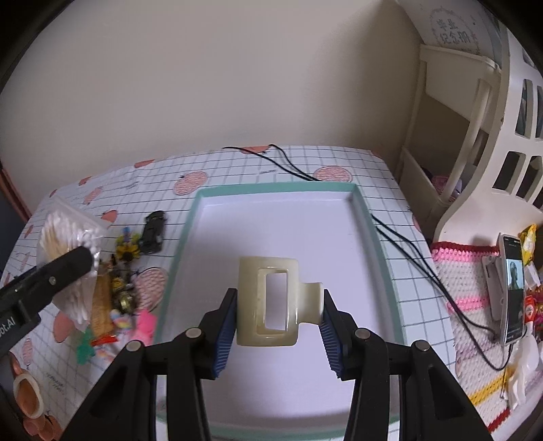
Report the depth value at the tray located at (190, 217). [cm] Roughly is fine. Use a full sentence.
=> Looking through the camera, the tray located at (190, 217) is about 26 centimetres away.
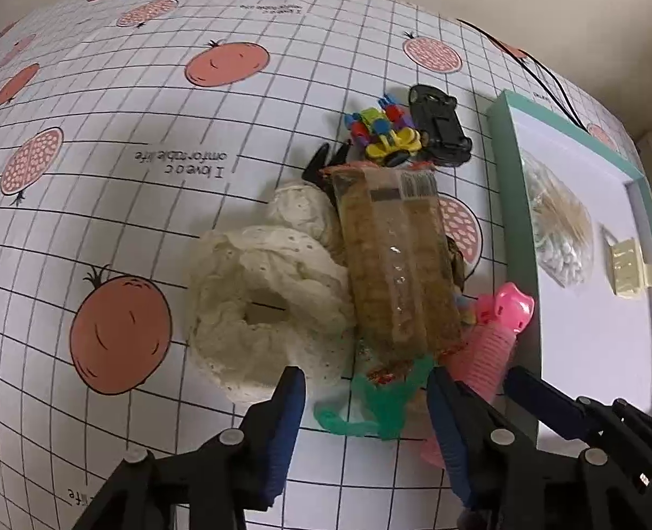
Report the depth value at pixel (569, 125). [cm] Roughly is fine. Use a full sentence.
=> Looking through the camera, pixel (569, 125) is about 23 centimetres away.
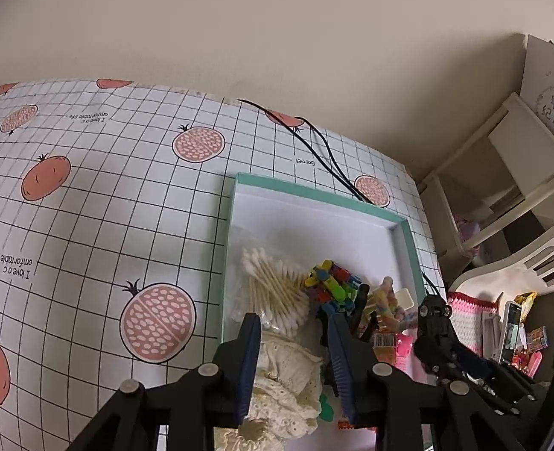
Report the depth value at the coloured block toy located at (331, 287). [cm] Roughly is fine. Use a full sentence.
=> Looking through the camera, the coloured block toy located at (331, 287) is about 21 centimetres away.
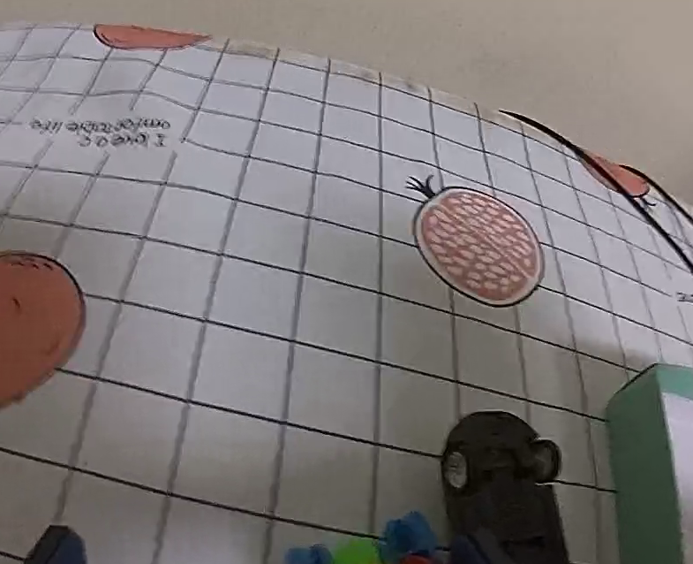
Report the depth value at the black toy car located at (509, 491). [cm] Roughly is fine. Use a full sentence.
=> Looking through the camera, the black toy car located at (509, 491) is about 14 centimetres away.
